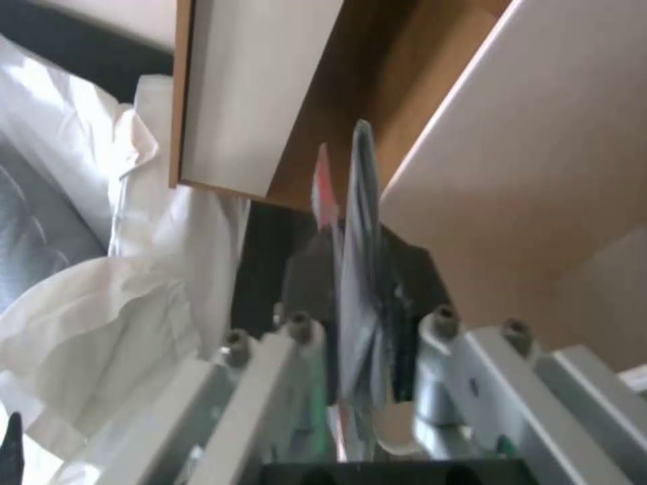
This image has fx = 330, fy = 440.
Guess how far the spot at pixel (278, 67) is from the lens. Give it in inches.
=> approx. 16.0 in
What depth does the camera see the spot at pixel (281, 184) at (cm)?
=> approx. 64.5 cm
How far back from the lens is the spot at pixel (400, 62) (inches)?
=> approx. 24.3 in
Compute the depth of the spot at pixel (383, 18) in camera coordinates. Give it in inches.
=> approx. 26.6 in
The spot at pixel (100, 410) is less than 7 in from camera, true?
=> no
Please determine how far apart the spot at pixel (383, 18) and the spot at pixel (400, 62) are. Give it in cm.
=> approx. 11.3 cm
